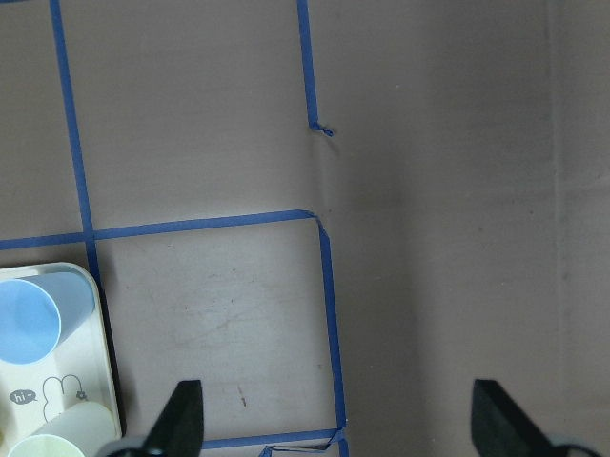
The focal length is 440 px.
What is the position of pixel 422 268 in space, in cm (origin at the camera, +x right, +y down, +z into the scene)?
(11.9, 4.0, 45.8)

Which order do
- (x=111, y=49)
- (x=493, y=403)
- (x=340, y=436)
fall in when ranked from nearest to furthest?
(x=493, y=403), (x=111, y=49), (x=340, y=436)

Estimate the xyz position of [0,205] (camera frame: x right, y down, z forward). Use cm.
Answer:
(-31.4, -2.6, 45.1)

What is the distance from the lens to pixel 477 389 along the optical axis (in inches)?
5.58

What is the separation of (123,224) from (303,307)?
204mm

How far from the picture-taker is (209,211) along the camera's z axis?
0.451 m

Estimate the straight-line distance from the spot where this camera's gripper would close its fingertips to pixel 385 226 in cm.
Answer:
30.6

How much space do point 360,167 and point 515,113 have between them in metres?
0.162

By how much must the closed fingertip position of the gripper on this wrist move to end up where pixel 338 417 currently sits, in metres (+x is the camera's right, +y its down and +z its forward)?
(0.021, 0.144, 0.315)

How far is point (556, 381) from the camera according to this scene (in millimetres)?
471

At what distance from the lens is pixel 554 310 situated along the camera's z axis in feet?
1.518

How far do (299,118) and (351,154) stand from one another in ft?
0.206

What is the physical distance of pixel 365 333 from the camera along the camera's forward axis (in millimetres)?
465

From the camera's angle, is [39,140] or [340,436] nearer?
[39,140]

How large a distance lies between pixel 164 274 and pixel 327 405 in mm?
221

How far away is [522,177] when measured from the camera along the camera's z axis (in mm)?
447

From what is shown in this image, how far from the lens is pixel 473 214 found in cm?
45.1

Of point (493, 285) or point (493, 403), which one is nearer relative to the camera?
point (493, 403)

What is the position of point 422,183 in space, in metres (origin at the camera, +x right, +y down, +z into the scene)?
(0.117, -0.048, 0.448)

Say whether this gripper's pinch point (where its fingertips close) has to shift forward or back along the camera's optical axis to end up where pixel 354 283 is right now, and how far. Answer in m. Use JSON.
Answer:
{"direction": "forward", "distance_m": 0.299}

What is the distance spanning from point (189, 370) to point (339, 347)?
0.162 metres

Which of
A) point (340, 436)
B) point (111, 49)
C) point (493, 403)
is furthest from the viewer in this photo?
point (340, 436)

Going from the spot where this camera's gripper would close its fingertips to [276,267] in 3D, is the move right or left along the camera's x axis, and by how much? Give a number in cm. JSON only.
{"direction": "left", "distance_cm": 4.4}

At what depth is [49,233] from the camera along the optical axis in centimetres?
45.5

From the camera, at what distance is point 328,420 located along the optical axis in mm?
475

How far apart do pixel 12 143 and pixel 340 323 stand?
1.247 ft

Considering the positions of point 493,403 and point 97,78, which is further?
point 97,78
